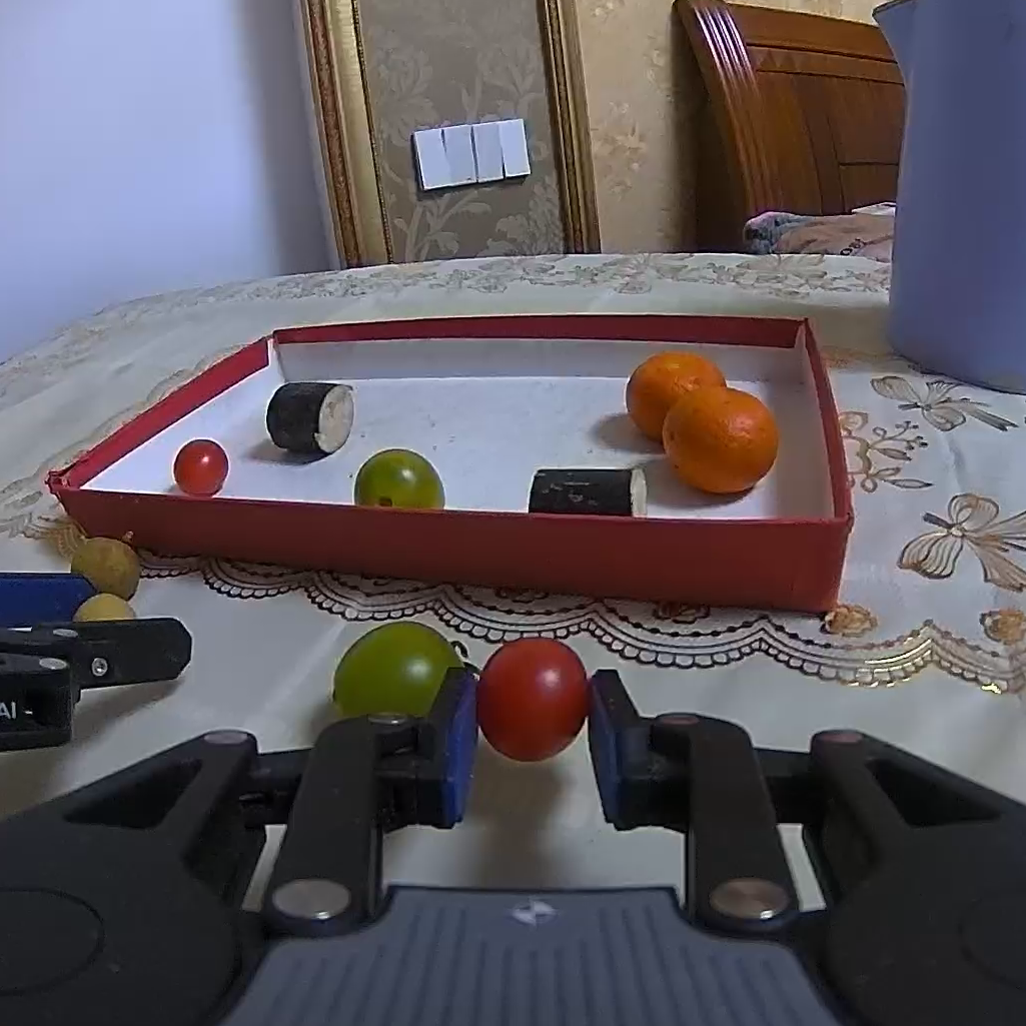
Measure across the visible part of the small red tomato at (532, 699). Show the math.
Physical size ~ 2.3 cm
Opposite edges: (532, 639), (532, 761)
Size in pixels = 761 - 639 = 122 px
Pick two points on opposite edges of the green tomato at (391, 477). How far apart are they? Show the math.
Physical size ~ 3.0 cm
Opposite edges: (357, 475), (440, 481)
Size in pixels = sqrt((440 - 357)**2 + (481 - 475)**2) = 83 px
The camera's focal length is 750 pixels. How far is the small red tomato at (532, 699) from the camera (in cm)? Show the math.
Depth = focal length * physical size / size in pixels = 750 * 2.3 / 122 = 14.1 cm
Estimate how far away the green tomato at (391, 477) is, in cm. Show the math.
Depth = focal length * physical size / size in pixels = 750 * 3.0 / 83 = 27.1 cm
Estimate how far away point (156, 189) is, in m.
0.91
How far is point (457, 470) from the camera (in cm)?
32.1
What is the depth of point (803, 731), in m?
0.18
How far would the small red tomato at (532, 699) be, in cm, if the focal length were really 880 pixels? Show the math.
Depth = focal length * physical size / size in pixels = 880 * 2.3 / 122 = 16.6 cm
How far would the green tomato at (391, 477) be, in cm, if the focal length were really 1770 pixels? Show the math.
Depth = focal length * physical size / size in pixels = 1770 * 3.0 / 83 = 64.0 cm
